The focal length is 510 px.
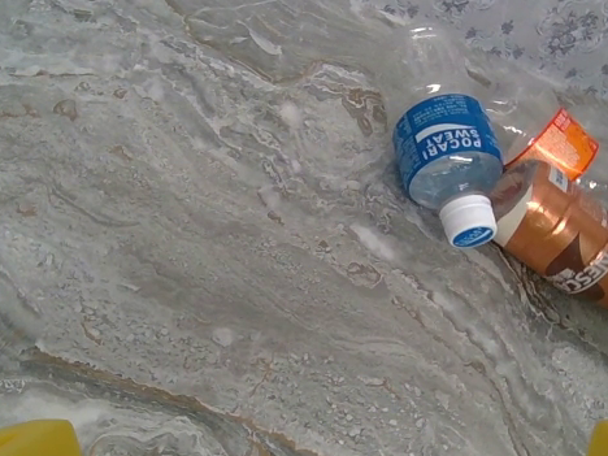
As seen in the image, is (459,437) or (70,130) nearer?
(459,437)

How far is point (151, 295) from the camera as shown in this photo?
26.3cm

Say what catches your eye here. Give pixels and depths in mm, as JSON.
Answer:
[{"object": "brown-labelled bottle", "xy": [572, 251], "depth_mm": 303}, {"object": "blue-labelled bottle", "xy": [448, 152], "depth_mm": 304}]

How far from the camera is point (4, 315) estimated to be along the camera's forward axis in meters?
0.238

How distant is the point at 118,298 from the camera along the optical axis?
0.257 m

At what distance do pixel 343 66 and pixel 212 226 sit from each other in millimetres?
188

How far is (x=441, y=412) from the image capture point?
10.67 inches

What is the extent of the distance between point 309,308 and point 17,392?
0.475ft

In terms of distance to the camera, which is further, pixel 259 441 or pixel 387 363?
pixel 387 363

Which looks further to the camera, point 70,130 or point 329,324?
point 70,130

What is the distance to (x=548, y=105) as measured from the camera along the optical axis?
1.170 ft

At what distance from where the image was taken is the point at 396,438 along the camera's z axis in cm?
25.6

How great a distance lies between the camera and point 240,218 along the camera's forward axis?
30.3cm

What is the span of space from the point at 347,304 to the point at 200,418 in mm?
103

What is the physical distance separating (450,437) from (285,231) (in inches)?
5.83

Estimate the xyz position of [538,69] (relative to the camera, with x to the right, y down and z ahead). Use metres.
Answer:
(0.236, -0.159, 0.510)

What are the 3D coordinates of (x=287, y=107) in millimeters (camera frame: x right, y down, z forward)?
(-11, -85, 365)

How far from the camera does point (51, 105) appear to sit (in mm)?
309
